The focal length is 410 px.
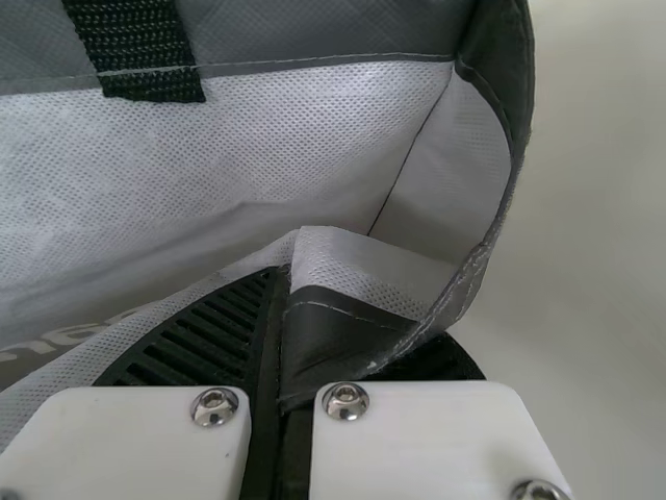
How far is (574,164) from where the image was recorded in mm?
257

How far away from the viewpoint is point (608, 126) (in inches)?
9.93

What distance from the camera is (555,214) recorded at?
257 millimetres

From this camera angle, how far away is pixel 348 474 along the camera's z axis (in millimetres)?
57

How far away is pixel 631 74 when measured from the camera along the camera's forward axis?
0.822ft
